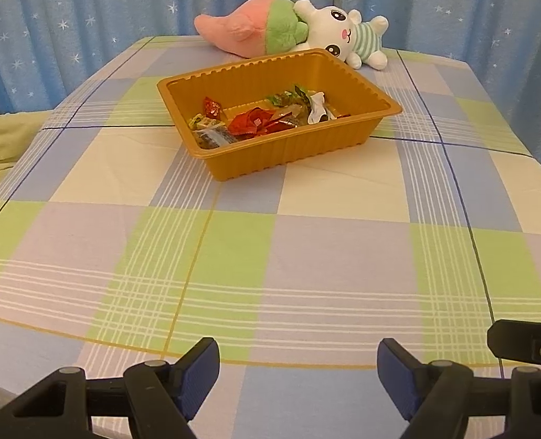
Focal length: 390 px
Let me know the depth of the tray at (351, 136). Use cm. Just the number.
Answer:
49.3
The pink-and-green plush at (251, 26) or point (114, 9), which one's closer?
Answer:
pink-and-green plush at (251, 26)
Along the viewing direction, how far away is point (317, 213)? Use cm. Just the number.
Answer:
42.6
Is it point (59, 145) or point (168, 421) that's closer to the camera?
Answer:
point (168, 421)
